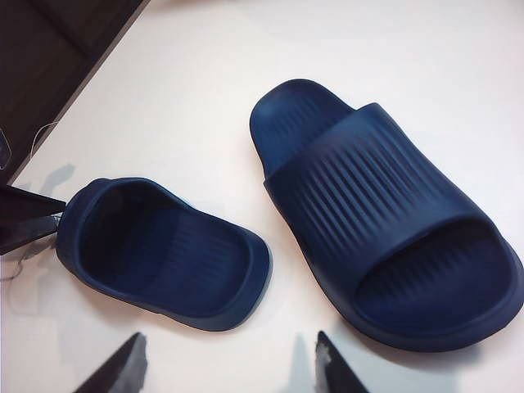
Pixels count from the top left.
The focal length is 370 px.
Along the tool axis, the slipper at (412, 262) sits beyond the tool tip by 119 millimetres.
Seen from the wrist camera, the slipper at (412, 262) is offset from the fingertips by 98 millimetres to the right.
